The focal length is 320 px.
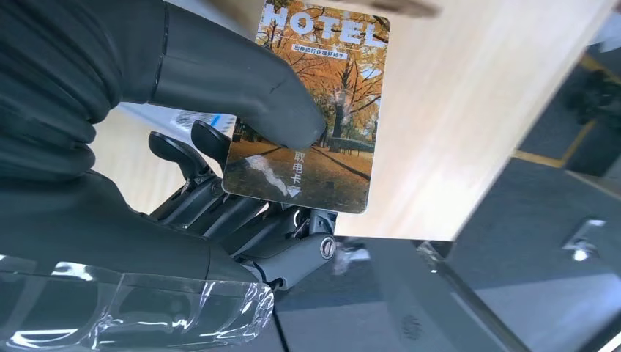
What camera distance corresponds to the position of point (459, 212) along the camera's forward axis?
0.424 meters

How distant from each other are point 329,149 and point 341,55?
0.134ft

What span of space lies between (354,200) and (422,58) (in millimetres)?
208

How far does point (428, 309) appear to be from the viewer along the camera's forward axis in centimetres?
113.9

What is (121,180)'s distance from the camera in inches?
10.52

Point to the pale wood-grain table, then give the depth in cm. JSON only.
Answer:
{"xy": [454, 110], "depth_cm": 32.5}

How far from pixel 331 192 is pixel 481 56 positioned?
26.6 cm

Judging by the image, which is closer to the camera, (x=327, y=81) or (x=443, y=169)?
(x=327, y=81)

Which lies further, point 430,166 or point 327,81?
point 430,166

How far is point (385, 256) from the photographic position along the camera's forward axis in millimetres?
1313

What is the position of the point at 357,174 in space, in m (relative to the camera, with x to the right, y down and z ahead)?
(0.019, -0.002, 0.127)

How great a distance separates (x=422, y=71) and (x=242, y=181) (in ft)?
0.751

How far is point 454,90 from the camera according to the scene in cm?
31.2

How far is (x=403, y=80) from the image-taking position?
0.283 meters

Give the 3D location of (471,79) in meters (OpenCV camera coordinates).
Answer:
(0.161, -0.100, 0.312)

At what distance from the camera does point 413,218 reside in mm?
396

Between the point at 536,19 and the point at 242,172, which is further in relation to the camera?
the point at 536,19

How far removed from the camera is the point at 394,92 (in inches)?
11.27
